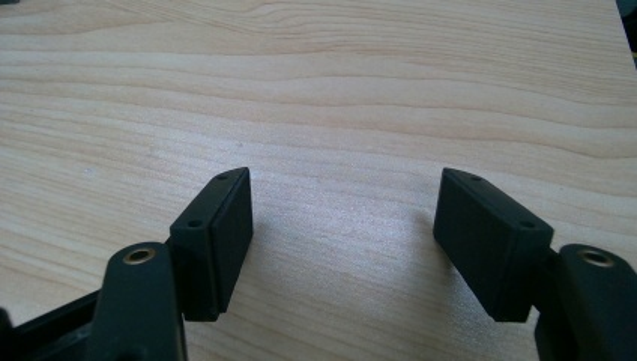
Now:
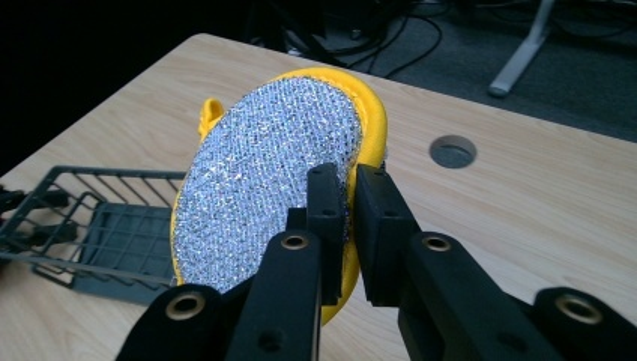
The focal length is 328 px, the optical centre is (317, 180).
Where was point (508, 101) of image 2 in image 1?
out of view
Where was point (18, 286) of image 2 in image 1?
out of view
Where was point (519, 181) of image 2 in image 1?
out of view
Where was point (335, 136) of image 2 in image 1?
out of view
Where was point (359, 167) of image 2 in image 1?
moved
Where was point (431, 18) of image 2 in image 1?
out of view
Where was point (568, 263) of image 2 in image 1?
out of view
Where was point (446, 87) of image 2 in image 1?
out of view
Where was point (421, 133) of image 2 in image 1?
out of view
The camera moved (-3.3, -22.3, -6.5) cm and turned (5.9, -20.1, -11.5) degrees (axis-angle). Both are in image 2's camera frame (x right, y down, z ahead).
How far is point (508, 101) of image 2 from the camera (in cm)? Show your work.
In image 1: out of view, so can't triangulate
Depth by eye ≈ 116.6 cm
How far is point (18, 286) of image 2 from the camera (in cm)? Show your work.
In image 1: out of view, so can't triangulate
Depth by eye ≈ 35.8 cm
